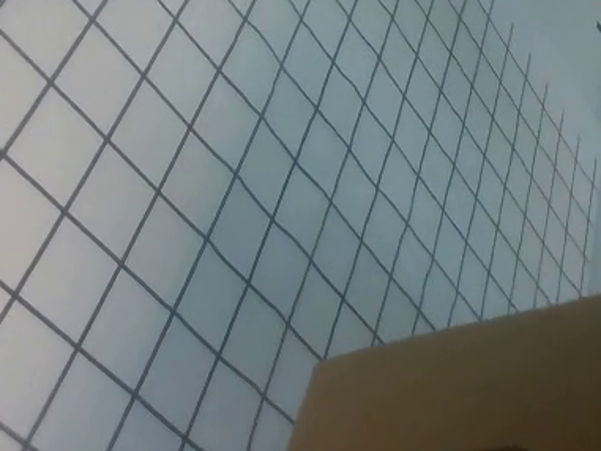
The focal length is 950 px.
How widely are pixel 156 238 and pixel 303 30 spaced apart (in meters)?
0.224

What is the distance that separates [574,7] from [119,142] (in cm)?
83.8

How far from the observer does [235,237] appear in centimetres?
55.4

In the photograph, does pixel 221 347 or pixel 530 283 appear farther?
pixel 530 283

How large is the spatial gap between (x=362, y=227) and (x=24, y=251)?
0.289 meters

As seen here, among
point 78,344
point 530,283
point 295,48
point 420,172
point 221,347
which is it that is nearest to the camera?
point 78,344

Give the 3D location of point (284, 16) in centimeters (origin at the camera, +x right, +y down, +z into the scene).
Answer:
(-1.1, -14.2, 63.8)

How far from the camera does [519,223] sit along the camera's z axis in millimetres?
898

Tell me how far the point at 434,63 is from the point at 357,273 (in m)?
0.249

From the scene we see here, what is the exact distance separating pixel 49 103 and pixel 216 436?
0.633ft

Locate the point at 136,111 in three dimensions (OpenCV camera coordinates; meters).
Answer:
(-0.087, -0.061, 0.506)

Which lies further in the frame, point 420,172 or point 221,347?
point 420,172

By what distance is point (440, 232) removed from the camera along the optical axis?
0.764 meters

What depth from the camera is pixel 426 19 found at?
32.23 inches

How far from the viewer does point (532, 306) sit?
2.908 ft

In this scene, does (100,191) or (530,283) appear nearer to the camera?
(100,191)

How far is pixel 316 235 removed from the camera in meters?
0.621

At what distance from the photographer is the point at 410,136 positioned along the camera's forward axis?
2.476 feet

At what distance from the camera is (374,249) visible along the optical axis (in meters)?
0.677

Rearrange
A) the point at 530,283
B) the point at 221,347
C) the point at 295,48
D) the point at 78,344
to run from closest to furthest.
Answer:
the point at 78,344, the point at 221,347, the point at 295,48, the point at 530,283

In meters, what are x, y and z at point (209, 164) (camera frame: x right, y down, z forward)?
(-0.053, -0.035, 0.547)

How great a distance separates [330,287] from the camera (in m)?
0.622

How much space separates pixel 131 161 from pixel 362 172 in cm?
22.8
